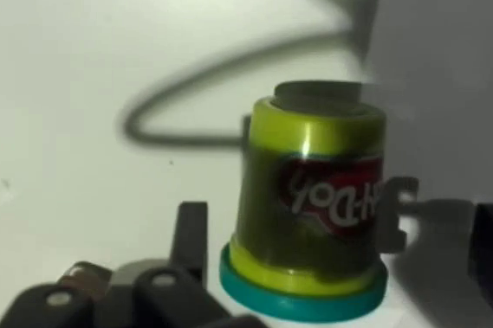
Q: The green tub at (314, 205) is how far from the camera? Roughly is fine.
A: The camera is 17 cm from the green tub at (314, 205).
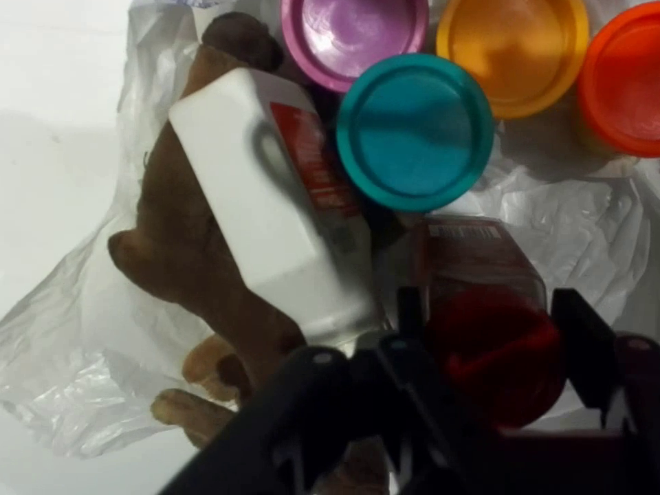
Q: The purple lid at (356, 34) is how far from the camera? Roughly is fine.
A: The camera is 18 cm from the purple lid at (356, 34).
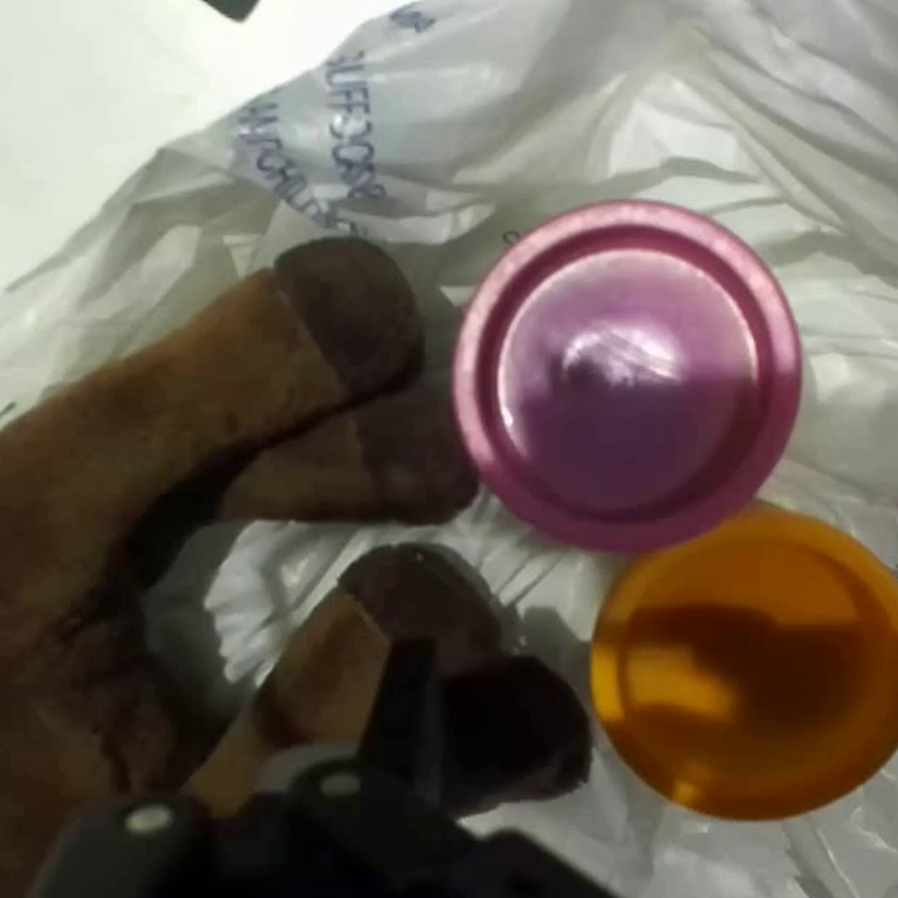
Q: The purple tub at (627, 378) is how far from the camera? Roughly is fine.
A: The camera is 16 cm from the purple tub at (627, 378).
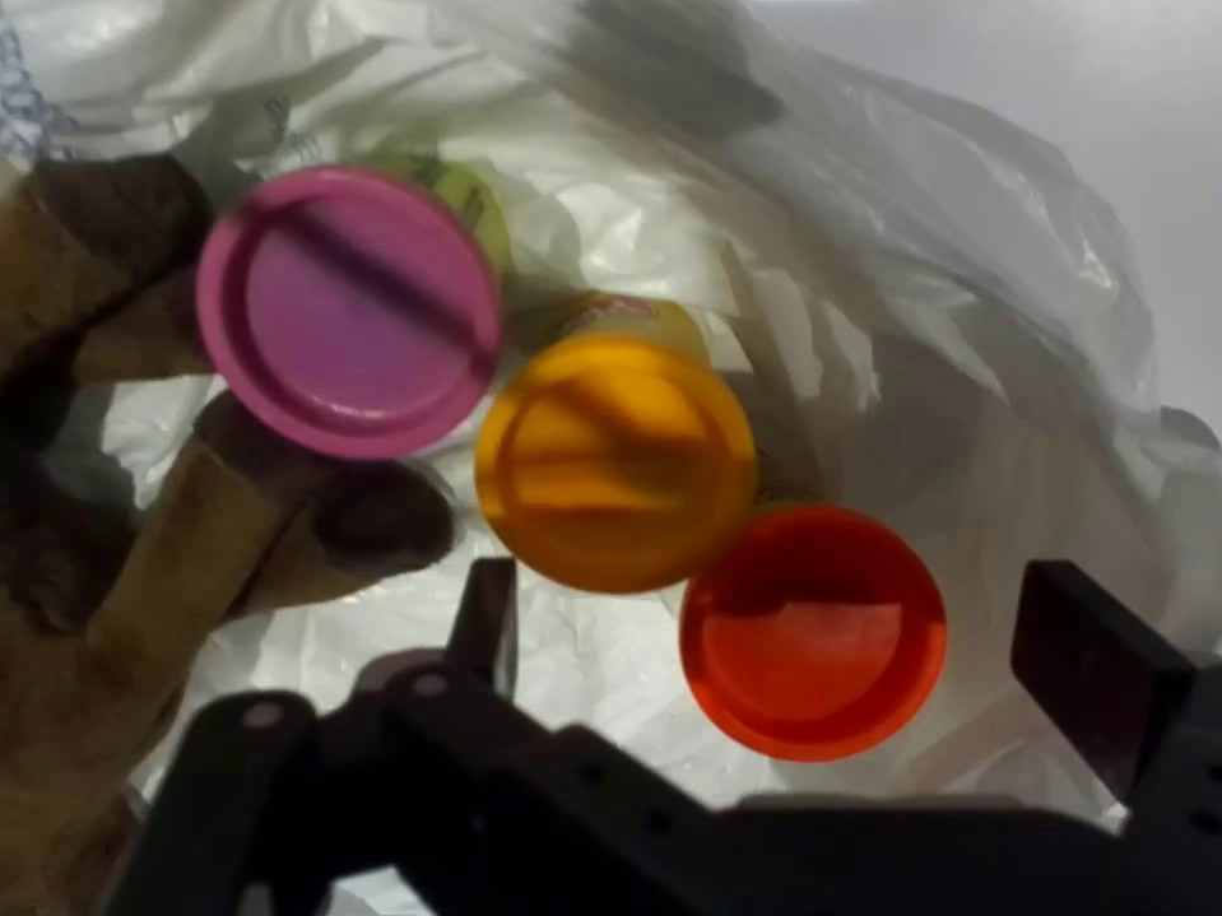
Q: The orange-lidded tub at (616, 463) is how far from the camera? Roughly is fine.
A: The camera is 17 cm from the orange-lidded tub at (616, 463).
